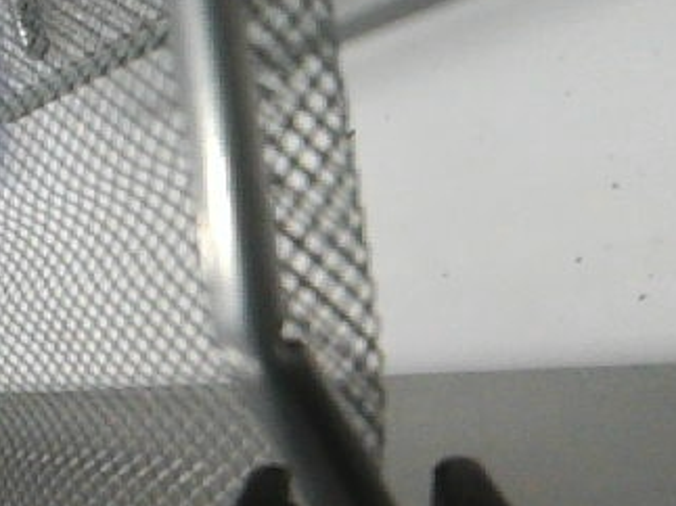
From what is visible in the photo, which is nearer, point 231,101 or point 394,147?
point 231,101

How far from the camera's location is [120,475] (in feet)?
0.506

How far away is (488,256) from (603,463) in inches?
31.97

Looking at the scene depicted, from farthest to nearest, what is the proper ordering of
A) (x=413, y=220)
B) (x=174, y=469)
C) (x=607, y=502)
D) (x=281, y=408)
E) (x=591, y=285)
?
(x=607, y=502), (x=413, y=220), (x=591, y=285), (x=174, y=469), (x=281, y=408)

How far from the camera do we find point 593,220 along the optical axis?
21.4cm

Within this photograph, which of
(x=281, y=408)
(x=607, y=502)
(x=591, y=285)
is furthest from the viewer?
(x=607, y=502)

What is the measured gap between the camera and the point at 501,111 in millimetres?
228

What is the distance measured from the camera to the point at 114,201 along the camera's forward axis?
0.614 feet

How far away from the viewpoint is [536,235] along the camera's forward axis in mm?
225

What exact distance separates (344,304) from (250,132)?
0.126ft

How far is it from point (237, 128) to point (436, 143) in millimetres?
178

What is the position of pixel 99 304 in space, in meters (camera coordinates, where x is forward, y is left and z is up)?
(0.186, 0.043, -0.009)

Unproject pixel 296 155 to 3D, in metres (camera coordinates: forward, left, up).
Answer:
(0.100, 0.004, 0.009)

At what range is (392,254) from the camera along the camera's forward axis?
0.257m

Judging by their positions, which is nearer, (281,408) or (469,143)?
(281,408)

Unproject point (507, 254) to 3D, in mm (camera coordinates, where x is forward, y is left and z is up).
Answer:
(231, -38, 0)

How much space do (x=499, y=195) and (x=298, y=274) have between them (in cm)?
13.9

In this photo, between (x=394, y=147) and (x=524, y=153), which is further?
(x=394, y=147)

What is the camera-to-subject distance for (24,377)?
196 mm

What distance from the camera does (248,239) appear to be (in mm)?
66

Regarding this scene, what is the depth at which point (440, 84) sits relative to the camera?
0.240 meters

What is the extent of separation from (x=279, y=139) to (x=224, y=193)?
3.1cm
